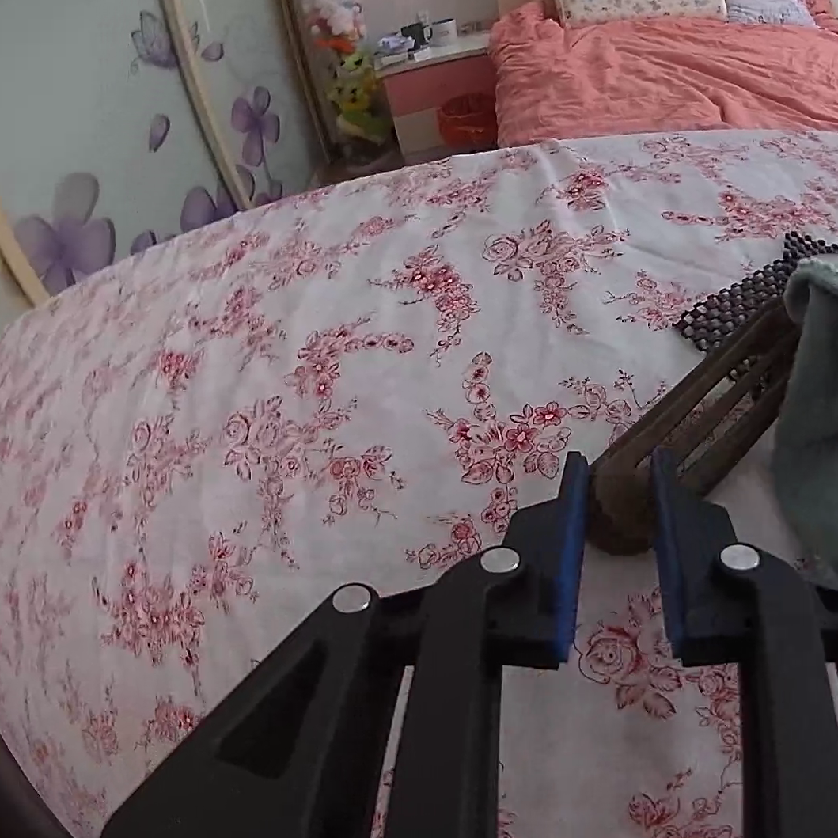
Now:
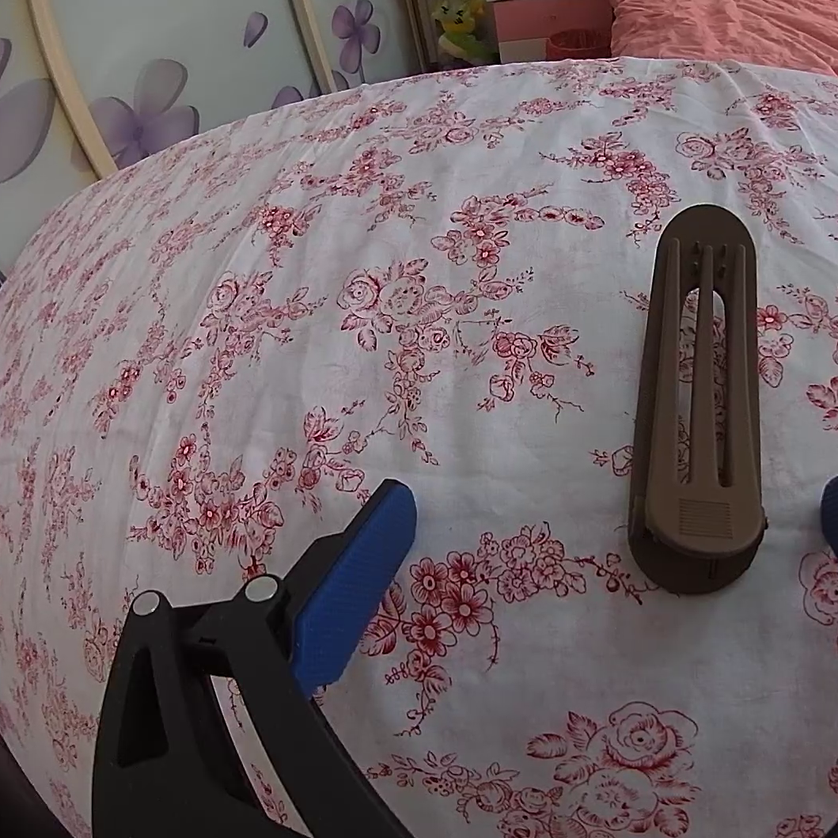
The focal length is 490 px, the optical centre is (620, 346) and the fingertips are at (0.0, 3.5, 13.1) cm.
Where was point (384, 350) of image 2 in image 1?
[255, 480]
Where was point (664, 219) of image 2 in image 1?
[463, 332]
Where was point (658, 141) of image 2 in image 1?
[468, 249]
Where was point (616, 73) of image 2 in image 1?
[445, 176]
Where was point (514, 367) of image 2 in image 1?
[346, 486]
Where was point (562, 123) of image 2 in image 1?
[389, 244]
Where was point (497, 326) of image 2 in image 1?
[332, 453]
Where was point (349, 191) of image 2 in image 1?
[224, 333]
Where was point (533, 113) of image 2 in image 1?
[367, 235]
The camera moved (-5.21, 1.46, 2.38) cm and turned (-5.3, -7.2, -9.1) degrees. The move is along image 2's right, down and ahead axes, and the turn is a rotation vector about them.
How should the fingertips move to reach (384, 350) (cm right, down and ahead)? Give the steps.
Same point in image 1: (255, 480)
Lens distortion: too large to triangulate
Estimated depth ≈ 13.9 cm
Right of the camera ≈ -7.3 cm
Down from the camera ≈ 0.2 cm
From the fingertips = (right, down, depth) - fingertips = (-7.3, 0.2, 13.9) - (0.0, 3.5, 13.1) = (-7.3, -3.3, 0.8) cm
Between the fingers? no
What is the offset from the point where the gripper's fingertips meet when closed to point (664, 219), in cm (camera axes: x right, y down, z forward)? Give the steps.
Same point in image 1: (463, 332)
Lens distortion: small
With the camera's turn undone = (463, 332) rotated by (5.3, 7.2, 9.1) degrees = (535, 268)
Shift in x = 535 - 664 = -129 px
Pixels from centre = 535 - 620 = -85 px
Depth = (focal length · move right - pixels from centre · move ahead) / shift = (490 · (-5.21) - (-85) · 2.38) / (-129) = (-2552.9 - (-202.3)) / (-129) = -2350.6 / (-129) = 18.2 cm
Right of the camera = (x - centre x) · depth / focal length = (664 - 620) · 18.2 / 490 = 1.6 cm
Down from the camera = (y - centre y) · depth / focal length = (219 - 346) · 18.2 / 490 = -4.7 cm
From the fingertips = (right, down, depth) - fingertips = (1.6, -4.7, 18.2) - (0.0, 3.5, 13.1) = (1.6, -8.2, 5.1) cm
Between the fingers? no
